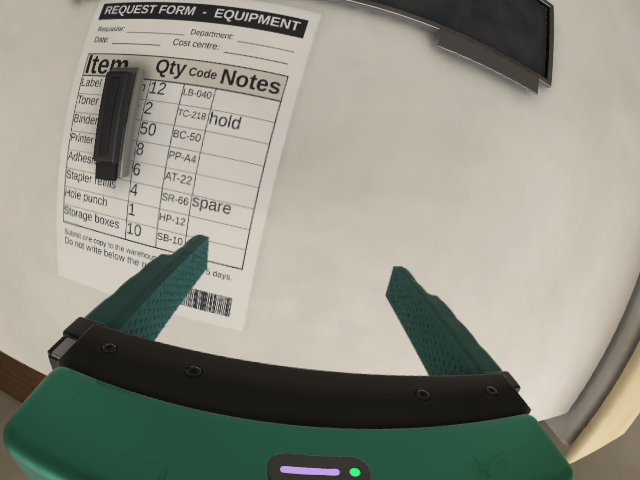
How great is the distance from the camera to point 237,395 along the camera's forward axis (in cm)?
6.1

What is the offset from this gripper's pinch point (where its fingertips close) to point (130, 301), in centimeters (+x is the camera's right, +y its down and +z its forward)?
(-6.0, 0.5, -10.6)

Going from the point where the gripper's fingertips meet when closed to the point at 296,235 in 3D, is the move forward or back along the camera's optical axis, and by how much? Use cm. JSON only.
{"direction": "forward", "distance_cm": 14.0}

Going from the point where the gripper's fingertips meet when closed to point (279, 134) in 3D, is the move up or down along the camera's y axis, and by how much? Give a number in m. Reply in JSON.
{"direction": "up", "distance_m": 0.133}

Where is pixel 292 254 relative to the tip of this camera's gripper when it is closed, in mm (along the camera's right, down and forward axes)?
(-18, -2, 146)

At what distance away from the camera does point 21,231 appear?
31.0cm

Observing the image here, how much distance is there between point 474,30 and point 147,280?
1.381 feet

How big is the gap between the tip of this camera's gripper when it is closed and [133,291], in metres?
0.117

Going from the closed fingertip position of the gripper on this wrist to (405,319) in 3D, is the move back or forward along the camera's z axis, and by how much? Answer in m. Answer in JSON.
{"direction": "back", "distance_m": 0.034}

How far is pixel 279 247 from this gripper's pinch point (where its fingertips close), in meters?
0.147

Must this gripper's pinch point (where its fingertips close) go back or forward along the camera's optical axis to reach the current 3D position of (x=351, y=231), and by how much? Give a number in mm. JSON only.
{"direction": "forward", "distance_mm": 144}

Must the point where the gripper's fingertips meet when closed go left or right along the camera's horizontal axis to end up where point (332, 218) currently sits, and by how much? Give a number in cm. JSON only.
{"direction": "right", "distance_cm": 2.8}

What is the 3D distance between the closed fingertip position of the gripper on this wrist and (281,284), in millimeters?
163

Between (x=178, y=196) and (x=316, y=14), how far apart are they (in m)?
0.261

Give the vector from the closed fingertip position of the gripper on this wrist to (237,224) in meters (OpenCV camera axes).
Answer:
(-0.080, -0.037, 0.129)

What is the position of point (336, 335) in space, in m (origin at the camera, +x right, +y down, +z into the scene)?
(0.022, 0.127, 0.390)

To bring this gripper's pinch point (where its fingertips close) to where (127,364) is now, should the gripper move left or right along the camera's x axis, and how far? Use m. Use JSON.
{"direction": "left", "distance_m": 0.033}

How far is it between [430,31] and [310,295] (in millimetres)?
358

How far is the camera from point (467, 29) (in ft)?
0.926

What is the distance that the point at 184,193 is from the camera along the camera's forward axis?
12.64 inches
